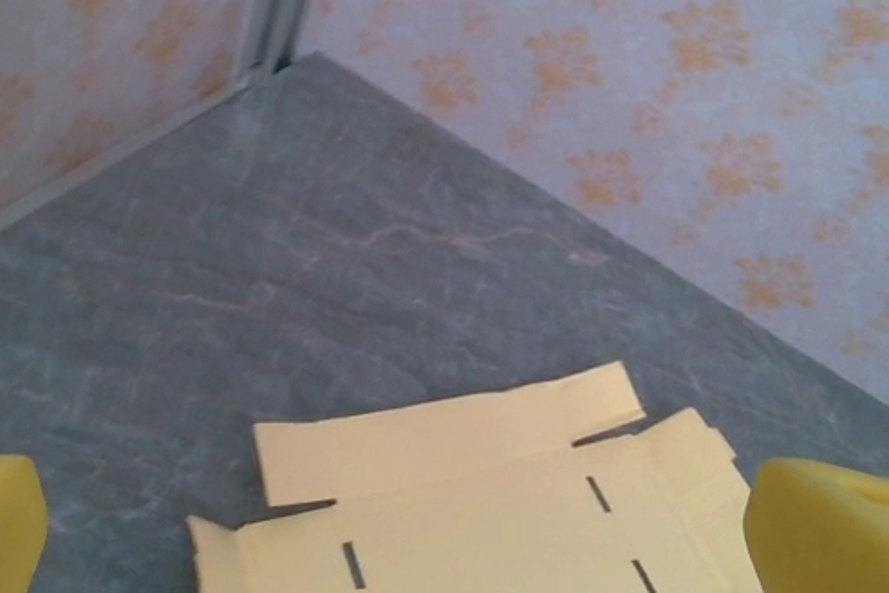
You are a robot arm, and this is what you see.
How far must I translate sideways so my jaws align with the paper box at column 485, row 536? Reply in plain English.
Answer:
Should be 4.4 cm right.
Tell me the gap between the fingertips and the wallpaper at column 689, row 6. Reply in plain English.
Answer:
I estimate 44.5 cm.
how far forward along the approach axis is the paper box at column 485, row 536 relative to the finger tips
Reply in plain English.
Answer:
It's 17.4 cm.
Identify whether the end effector should move up or down in the wrist image to point at the paper box at column 485, row 536. Reply in plain English.
Answer:
Looks like down.
